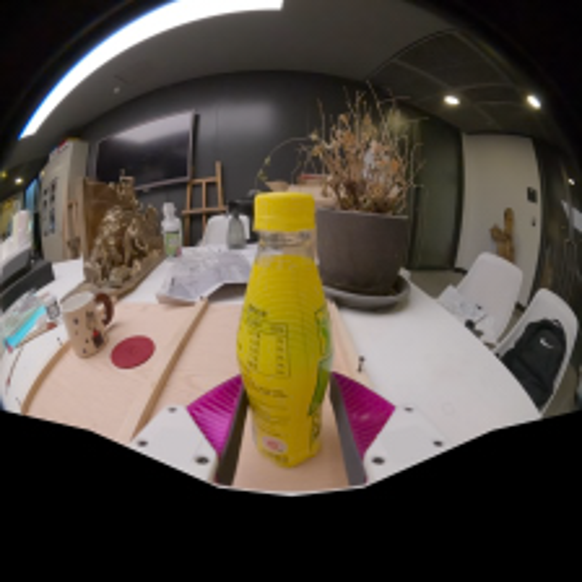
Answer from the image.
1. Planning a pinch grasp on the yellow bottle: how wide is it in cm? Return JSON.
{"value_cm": 4.8}
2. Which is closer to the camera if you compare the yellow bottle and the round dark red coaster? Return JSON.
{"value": "yellow bottle"}
